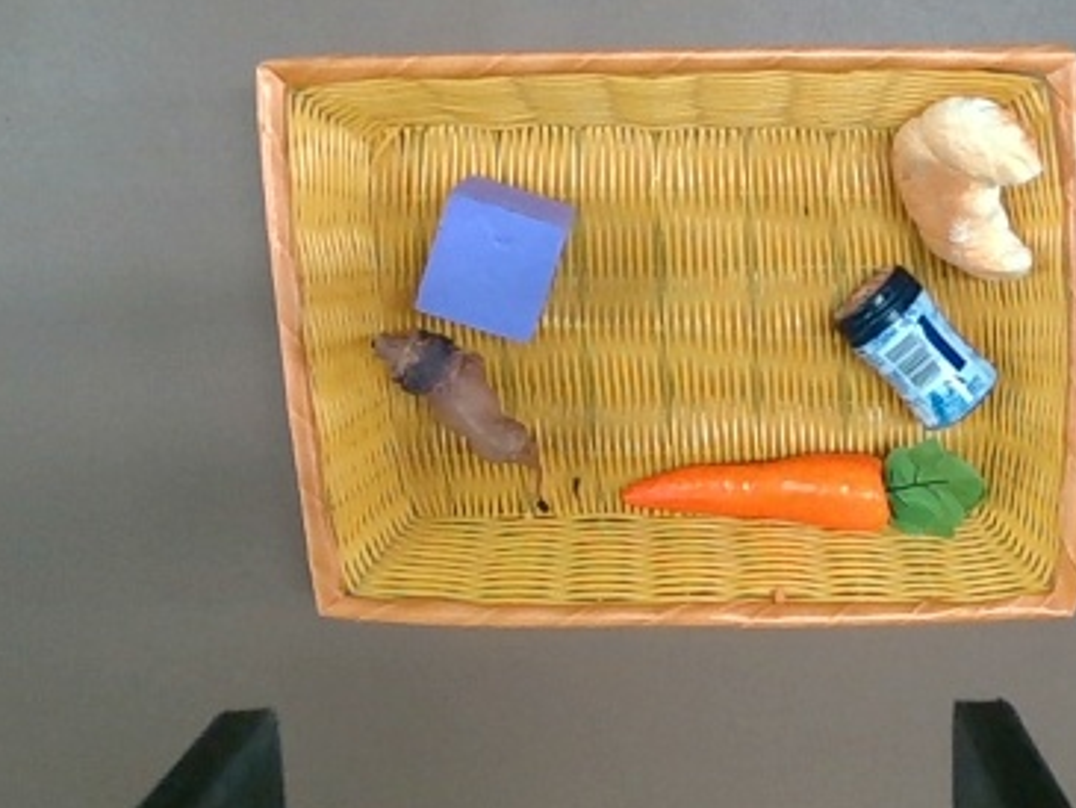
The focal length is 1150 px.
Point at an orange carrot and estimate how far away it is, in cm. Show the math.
Pixel: (823, 490)
Edges: (623, 493), (885, 493)
Size in the image = 885 - 623 = 262 px
Physical size ~ 14.1 cm
Depth = focal length * physical size / size in the image = 1150 * 14.1 / 262 = 61.9 cm
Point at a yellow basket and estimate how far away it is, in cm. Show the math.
Pixel: (726, 181)
Edges: (673, 55), (683, 624)
Size in the image = sqrt((683 - 673)**2 + (624 - 55)**2) = 569 px
Physical size ~ 28.1 cm
Depth = focal length * physical size / size in the image = 1150 * 28.1 / 569 = 56.8 cm
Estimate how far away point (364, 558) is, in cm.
59.4
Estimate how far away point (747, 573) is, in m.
0.59
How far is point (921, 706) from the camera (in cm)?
64.7
